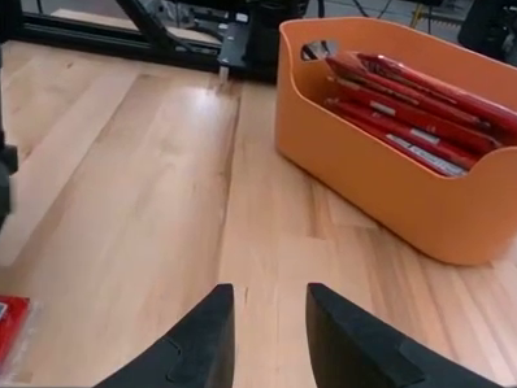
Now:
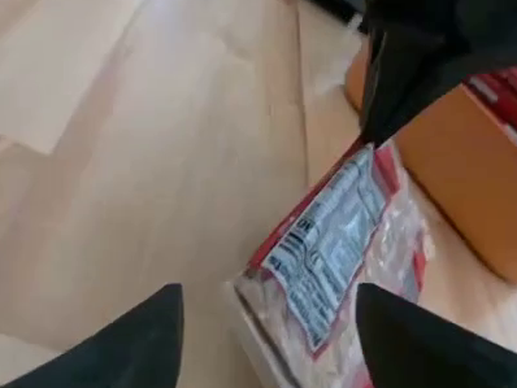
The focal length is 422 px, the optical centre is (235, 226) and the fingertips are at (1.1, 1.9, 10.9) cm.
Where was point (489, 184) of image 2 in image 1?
[389, 185]
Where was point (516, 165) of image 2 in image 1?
[397, 163]
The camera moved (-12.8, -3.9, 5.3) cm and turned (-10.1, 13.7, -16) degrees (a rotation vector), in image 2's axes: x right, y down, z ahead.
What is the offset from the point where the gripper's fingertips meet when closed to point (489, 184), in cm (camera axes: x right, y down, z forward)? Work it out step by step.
Same point in image 1: (389, 185)
Lens distortion: small
Without the rotation = (389, 185) rotated by (10.1, -13.7, 16) degrees = (300, 143)
Parallax in x = 300 - 489 = -189 px
Pixels from centre = 300 - 235 = 65 px
Depth = (focal length × move right - pixels from centre × move ahead) / parallax = (422 × (-12.8) - 65 × 5.3) / (-189) = (-5401.6 - 344.5) / (-189) = -5746.1 / (-189) = 30.4 cm
Right of the camera ≈ 18.5 cm
Down from the camera ≈ -3.0 cm
From the fingertips = (right, down, depth) - fingertips = (18.5, -3.0, 30.4) - (1.1, 1.9, 10.9) = (17.4, -4.9, 19.5) cm
Between the fingers? no
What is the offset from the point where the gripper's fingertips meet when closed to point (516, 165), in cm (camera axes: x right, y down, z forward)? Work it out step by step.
Same point in image 1: (397, 163)
Lens distortion: small
Without the rotation = (397, 163) rotated by (10.1, -13.7, 16) degrees = (314, 124)
Parallax in x = 314 - 516 = -202 px
Pixels from centre = 314 - 235 = 79 px
Depth = (focal length × move right - pixels from centre × move ahead) / parallax = (422 × (-12.8) - 79 × 5.3) / (-202) = (-5401.6 - 418.7) / (-202) = -5820.3 / (-202) = 28.8 cm
Right of the camera ≈ 19.4 cm
Down from the camera ≈ -4.2 cm
From the fingertips = (right, down, depth) - fingertips = (19.4, -4.2, 28.8) - (1.1, 1.9, 10.9) = (18.3, -6.1, 17.9) cm
Between the fingers? no
